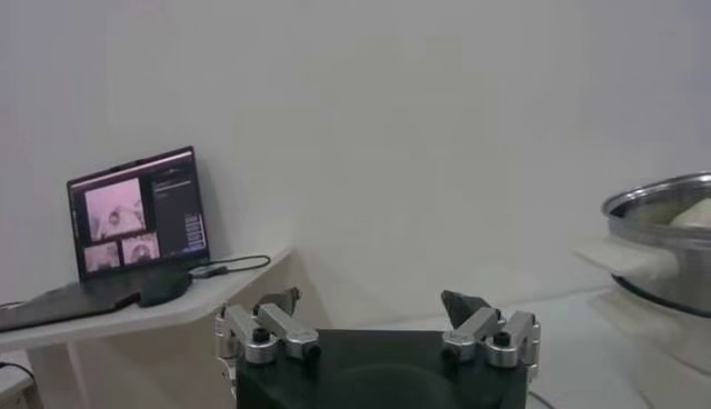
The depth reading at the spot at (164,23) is 82.4 cm.
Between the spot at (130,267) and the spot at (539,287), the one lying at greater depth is the spot at (130,267).
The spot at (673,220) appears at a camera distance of 42.6 cm.
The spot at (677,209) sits 43.0 cm from the camera.
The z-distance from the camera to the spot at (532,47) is 66.2 cm.
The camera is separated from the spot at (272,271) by 82.5 cm.
